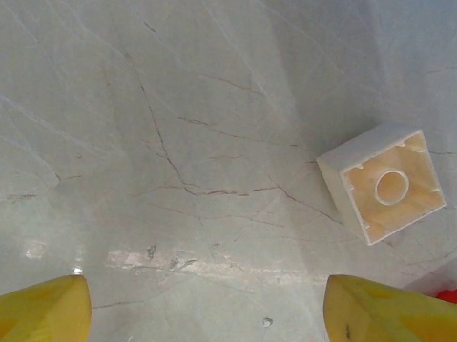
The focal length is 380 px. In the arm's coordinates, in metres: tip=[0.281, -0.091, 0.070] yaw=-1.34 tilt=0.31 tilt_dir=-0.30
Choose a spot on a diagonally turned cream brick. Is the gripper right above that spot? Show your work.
Diagonally turned cream brick: at (379, 176)
Spot straight below the gripper: (182, 221)
Offset right in the image ≈ 0.065 m
Offset up in the image ≈ 0.021 m
Image right, in the arm's axes = (cos(yaw), sin(yaw)) = (cos(-1.34), sin(-1.34)) = (0.229, -0.973)
Image up, in the arm's axes = (-sin(yaw), cos(yaw)) = (0.973, 0.229)
Move = offset right * image right + offset up * image up = 0.065 * (0.229, -0.973) + 0.021 * (0.973, 0.229) = (0.035, -0.058) m
Target = tip + move = (0.281, -0.091) + (0.035, -0.058) = (0.316, -0.149) m
Distance to move = sqrt(0.035^2 + (-0.058)^2) = 0.068 m
Lined up (within 0.02 m)? 0.068 >= 0.02, so no
